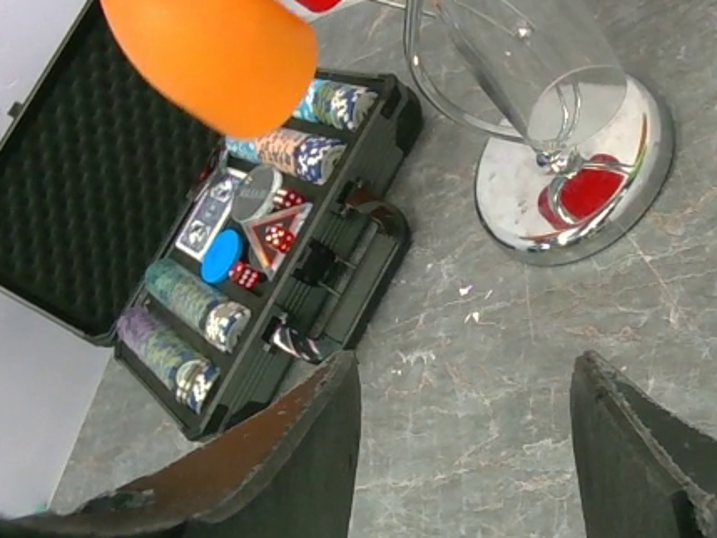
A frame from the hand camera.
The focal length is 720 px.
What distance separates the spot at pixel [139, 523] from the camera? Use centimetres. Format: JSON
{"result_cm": 6.6}
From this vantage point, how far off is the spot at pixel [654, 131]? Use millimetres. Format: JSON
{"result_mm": 426}
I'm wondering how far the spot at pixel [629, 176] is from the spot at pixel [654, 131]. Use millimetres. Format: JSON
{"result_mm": 33}
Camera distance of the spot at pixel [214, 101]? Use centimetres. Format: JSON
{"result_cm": 40.2}
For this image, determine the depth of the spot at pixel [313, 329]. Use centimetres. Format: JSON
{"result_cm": 57.4}
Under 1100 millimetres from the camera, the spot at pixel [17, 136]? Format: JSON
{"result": true}
